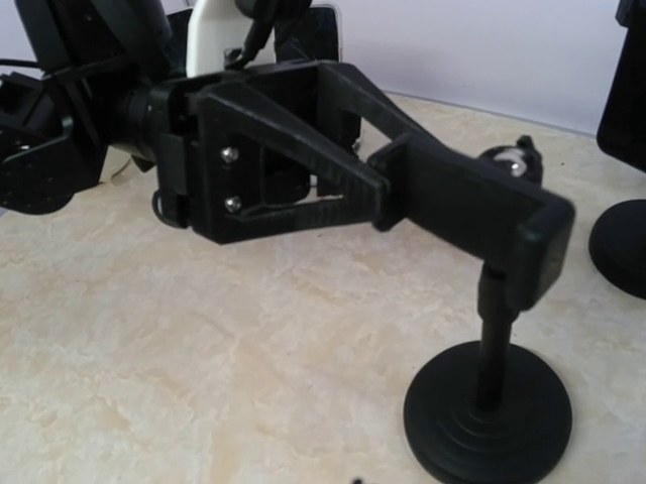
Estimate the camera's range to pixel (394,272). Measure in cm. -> ~44.5 cm
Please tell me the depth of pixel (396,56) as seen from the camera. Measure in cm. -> ~67.4 cm
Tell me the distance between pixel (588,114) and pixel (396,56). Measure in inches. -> ~10.4 in
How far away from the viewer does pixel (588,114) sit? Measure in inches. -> ~21.4 in
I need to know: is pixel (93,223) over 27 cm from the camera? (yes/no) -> Yes
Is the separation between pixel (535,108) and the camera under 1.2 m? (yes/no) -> Yes
